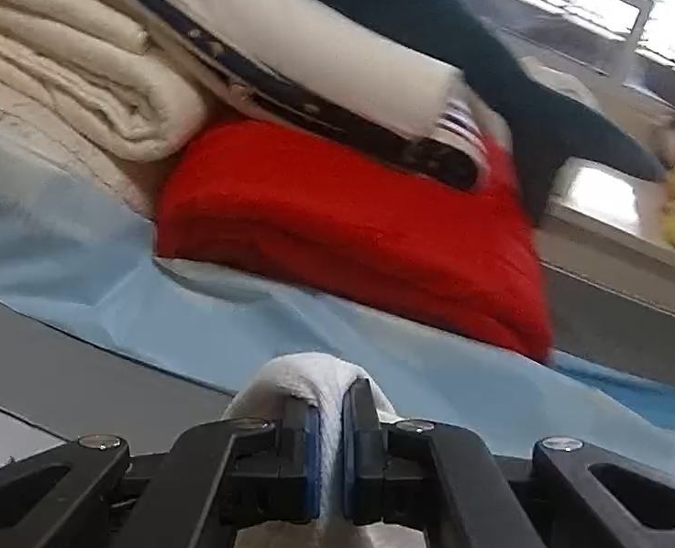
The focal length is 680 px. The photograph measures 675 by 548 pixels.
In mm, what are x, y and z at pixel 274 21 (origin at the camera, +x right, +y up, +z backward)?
(-86, 345, -891)

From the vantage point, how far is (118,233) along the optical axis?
893 millimetres

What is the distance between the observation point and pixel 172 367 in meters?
0.86

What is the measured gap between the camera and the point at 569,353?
1.19 metres

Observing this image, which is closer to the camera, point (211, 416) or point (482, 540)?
point (482, 540)

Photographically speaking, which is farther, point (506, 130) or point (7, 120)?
point (506, 130)

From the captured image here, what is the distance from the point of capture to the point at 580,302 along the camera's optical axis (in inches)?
52.84

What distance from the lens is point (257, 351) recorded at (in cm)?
89.9

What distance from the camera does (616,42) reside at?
2032 millimetres

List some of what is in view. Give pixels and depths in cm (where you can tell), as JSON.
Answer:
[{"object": "red blanket", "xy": [359, 227], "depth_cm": 86.0}, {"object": "white garment", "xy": [306, 376]}, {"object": "light blue sheet", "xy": [204, 310], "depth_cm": 91.6}]

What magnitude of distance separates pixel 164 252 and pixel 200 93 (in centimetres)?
22.7

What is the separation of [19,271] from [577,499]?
90.8 centimetres

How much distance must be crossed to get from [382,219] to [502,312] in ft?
0.68

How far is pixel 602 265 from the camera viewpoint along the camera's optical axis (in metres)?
1.40

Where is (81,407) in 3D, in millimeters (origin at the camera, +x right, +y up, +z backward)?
(-302, -161, -760)

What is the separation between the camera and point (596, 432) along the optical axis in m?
0.88

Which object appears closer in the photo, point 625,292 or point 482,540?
point 482,540

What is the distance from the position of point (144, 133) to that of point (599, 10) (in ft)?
5.61
